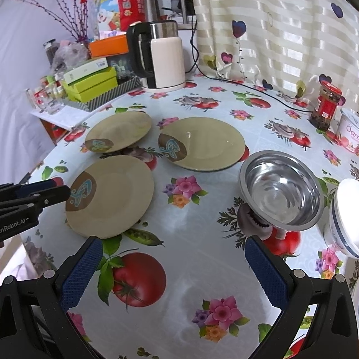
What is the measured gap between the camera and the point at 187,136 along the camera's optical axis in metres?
0.307

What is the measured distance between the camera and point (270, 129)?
33.1 cm

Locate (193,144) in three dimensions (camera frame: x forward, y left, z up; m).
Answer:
(0.296, -0.025, 0.062)

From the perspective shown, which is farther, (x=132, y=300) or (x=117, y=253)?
(x=117, y=253)

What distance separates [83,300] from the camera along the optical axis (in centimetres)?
14.6

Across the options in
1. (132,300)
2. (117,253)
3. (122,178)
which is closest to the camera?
(132,300)

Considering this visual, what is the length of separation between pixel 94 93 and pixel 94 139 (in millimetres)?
269

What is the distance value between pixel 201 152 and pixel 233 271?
19.0 centimetres

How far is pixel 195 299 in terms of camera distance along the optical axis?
151mm

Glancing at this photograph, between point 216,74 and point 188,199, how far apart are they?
0.551m

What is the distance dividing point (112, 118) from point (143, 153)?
0.155 metres

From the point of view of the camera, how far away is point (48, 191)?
0.142 meters

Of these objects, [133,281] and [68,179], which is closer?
[133,281]

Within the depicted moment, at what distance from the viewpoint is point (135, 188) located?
0.796 ft

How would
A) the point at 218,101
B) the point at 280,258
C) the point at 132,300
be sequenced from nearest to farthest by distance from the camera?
1. the point at 280,258
2. the point at 132,300
3. the point at 218,101

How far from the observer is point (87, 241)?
0.089m

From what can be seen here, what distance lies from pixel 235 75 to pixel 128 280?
66.2 cm

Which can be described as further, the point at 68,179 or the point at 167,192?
the point at 68,179

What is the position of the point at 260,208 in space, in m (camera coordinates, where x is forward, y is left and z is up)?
(0.213, -0.112, -0.038)

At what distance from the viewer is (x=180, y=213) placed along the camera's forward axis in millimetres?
220

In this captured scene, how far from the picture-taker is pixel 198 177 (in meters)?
0.256

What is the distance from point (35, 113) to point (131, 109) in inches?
28.02

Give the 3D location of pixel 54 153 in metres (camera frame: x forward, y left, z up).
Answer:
(0.338, 0.307, 0.068)
